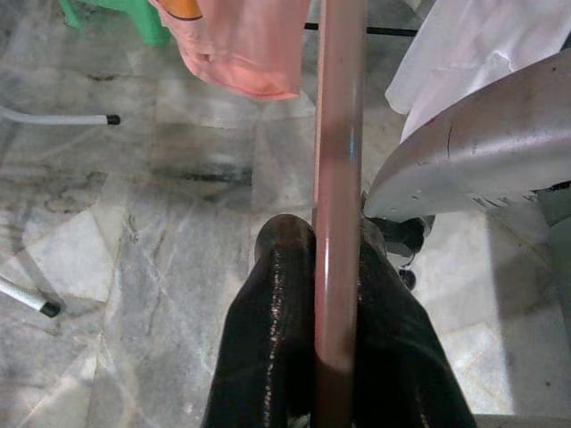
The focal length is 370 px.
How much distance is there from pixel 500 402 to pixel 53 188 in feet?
3.532

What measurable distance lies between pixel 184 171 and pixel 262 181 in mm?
193

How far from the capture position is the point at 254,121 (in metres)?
0.917

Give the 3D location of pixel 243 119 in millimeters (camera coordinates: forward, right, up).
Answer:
(919, -117, 234)

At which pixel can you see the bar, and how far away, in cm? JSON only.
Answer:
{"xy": [336, 177], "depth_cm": 6.3}

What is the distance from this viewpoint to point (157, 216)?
2.738 ft

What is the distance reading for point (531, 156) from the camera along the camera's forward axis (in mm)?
239

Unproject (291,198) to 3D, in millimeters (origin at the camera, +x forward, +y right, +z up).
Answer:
(847, 4, 33)

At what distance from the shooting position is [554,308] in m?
0.759

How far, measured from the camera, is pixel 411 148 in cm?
34.2

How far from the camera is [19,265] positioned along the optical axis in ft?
2.640

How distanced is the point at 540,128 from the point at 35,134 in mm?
1080

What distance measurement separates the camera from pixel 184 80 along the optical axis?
0.967 m

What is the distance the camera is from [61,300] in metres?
0.772

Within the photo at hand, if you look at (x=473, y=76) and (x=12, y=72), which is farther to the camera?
(x=12, y=72)

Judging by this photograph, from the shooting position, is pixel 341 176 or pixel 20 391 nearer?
pixel 341 176

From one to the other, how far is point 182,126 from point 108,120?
0.183 metres

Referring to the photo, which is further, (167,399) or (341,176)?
(167,399)
